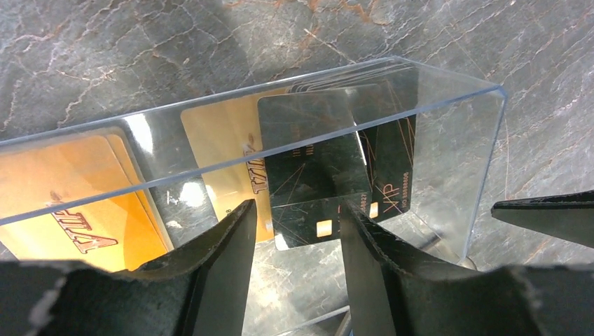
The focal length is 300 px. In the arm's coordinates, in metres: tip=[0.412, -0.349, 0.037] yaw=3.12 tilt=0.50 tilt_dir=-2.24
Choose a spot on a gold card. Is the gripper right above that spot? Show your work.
Gold card: pixel (221, 124)
Going straight down, the gripper lands at: (295, 202)
Error right in the picture ≈ -0.030 m
Error up in the picture ≈ 0.039 m
Picture right, in the arm's axes = (cos(yaw), sin(yaw)) = (cos(3.12), sin(3.12)) = (-1.000, 0.022)
Picture up, in the arm's axes = (-sin(yaw), cos(yaw)) = (-0.022, -1.000)
Move = error right · picture right + error up · picture up = -0.030 · (-1.000, 0.022) + 0.039 · (-0.022, -1.000) = (0.029, -0.040) m
Target = tip + move = (0.412, -0.349) + (0.029, -0.040) = (0.441, -0.389) m
Length of the move = √(0.029² + (-0.040)²) = 0.049 m
Lined up (within 0.02 m)? 0.049 ≥ 0.02, so no
